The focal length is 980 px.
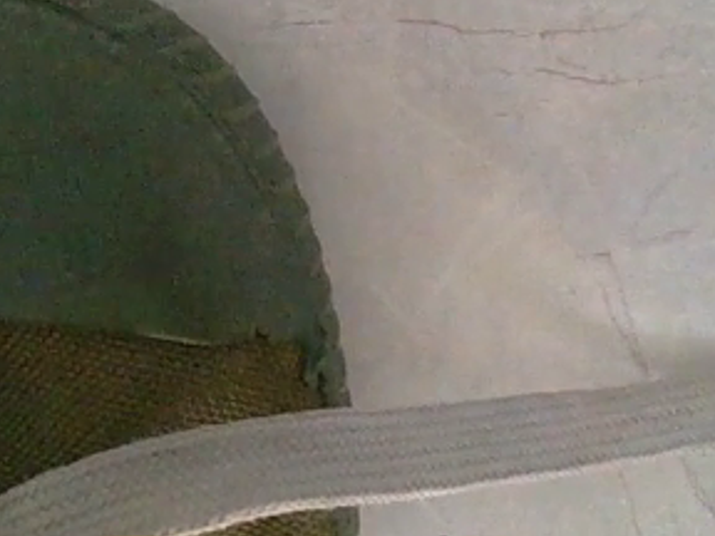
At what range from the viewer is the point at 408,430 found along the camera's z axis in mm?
121

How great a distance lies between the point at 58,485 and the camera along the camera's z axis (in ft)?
0.305

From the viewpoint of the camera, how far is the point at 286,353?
0.106 m

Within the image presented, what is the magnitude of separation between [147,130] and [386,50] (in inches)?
1.65

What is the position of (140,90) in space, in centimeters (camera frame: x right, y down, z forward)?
(-2.3, -1.8, 9.9)

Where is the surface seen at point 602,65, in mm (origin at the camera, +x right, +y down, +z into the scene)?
(32, -27, 129)

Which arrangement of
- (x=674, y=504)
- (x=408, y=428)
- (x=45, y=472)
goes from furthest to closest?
(x=674, y=504), (x=408, y=428), (x=45, y=472)

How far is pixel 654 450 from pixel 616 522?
0.53 inches

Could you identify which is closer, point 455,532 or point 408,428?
point 408,428

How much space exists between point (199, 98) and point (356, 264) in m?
0.041

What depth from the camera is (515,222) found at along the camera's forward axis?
0.135 meters

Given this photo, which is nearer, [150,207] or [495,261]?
[150,207]

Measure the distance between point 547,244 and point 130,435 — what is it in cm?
6.5

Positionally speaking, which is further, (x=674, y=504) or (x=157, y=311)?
(x=674, y=504)

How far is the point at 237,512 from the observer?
9.9cm

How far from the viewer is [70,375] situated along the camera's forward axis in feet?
0.314

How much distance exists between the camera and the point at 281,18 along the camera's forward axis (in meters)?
0.128

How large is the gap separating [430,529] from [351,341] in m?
0.032

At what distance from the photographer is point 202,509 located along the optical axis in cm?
9.7

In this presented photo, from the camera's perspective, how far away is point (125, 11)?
0.105 metres

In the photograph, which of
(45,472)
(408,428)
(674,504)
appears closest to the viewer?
(45,472)

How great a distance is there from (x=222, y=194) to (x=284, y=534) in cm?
3.7

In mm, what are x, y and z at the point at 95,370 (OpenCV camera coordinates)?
(-26, 10, 96)
